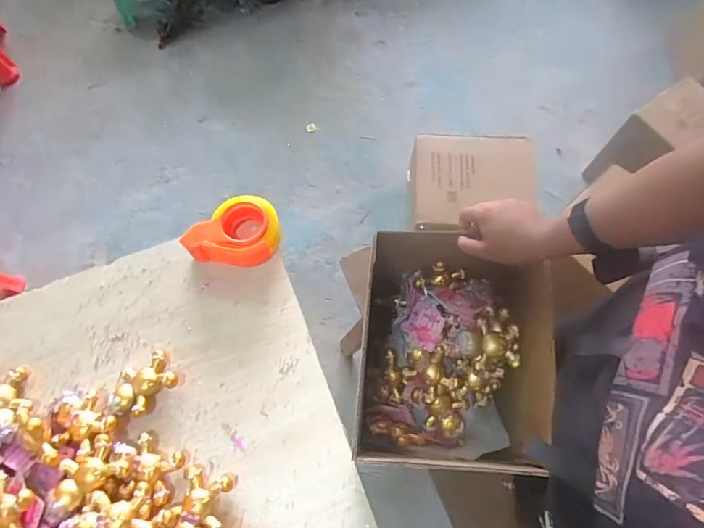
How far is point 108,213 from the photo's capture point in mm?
1673

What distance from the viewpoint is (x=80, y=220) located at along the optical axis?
1.715 metres

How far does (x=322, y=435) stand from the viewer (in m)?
0.661

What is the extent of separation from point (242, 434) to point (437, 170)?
0.973 meters

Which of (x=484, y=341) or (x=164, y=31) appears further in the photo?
(x=164, y=31)

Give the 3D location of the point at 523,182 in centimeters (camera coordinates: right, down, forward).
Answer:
(53.7, -25.6, 136.9)

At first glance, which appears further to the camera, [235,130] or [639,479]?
[235,130]

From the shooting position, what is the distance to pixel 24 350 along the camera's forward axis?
0.713m

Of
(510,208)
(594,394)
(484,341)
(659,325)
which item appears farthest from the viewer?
(484,341)

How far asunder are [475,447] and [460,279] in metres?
0.286

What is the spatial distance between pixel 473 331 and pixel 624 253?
26.9 centimetres

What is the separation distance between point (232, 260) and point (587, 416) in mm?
557

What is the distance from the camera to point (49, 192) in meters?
1.765

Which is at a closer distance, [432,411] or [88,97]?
[432,411]

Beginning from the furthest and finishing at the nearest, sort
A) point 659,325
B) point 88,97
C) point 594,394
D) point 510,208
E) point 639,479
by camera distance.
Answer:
point 88,97 → point 510,208 → point 594,394 → point 659,325 → point 639,479

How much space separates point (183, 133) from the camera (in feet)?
5.682

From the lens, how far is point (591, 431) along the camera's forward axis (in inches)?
15.41

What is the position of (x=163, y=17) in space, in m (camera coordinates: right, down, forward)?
(-0.750, -0.979, 1.732)

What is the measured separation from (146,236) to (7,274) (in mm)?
446

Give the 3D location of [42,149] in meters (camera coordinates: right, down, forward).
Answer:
(-1.244, -0.459, 1.750)

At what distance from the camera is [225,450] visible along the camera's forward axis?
64.8cm

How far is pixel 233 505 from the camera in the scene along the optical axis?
1.999 feet

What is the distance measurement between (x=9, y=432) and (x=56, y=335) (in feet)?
0.507
